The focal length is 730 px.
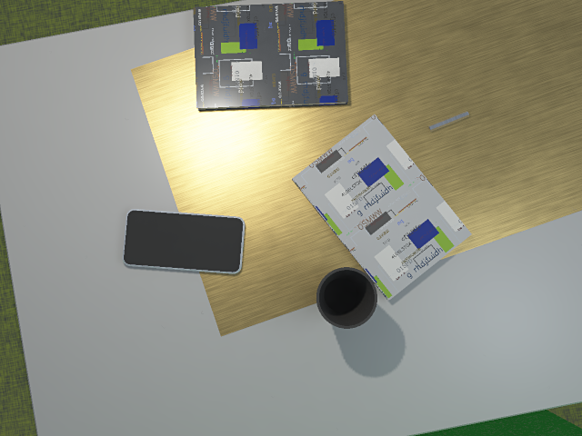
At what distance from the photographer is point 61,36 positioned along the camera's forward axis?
918 millimetres

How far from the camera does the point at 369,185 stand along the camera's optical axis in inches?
35.08

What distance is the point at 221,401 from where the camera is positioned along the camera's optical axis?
2.902ft

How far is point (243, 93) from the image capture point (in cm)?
89.8

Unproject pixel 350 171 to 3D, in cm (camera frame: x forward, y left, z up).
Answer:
(89.2, -7.3, 5.7)

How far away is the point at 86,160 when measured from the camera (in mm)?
906

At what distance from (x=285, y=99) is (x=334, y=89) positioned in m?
0.061

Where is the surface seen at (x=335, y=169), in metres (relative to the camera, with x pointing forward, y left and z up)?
(0.892, -0.054, 0.059)

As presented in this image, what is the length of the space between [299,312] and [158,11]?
1.241 meters

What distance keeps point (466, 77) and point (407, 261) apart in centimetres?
24.3

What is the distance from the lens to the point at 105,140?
2.980 ft

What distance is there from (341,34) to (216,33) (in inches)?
6.06

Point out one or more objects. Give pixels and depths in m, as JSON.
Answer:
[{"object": "book", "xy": [381, 207], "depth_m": 0.889}]

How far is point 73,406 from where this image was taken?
884 millimetres

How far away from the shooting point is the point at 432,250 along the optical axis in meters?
0.885
